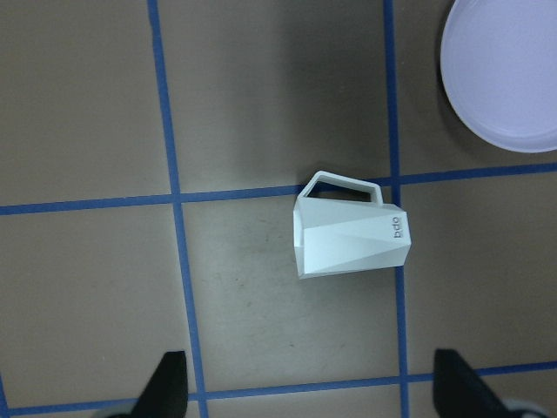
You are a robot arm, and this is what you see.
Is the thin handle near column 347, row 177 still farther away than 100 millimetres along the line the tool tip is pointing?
Yes

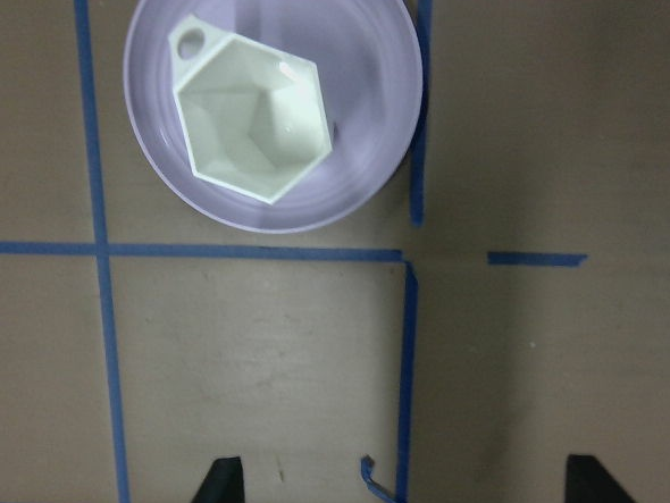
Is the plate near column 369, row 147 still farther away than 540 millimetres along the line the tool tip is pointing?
No

